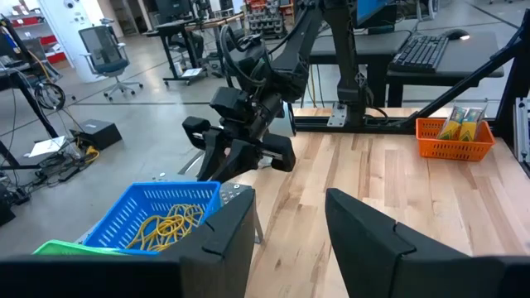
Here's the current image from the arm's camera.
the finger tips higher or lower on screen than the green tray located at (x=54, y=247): higher
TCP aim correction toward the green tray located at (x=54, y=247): left 28 cm and down 17 cm
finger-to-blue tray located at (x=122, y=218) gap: 38 cm
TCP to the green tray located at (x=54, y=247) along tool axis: 17 cm
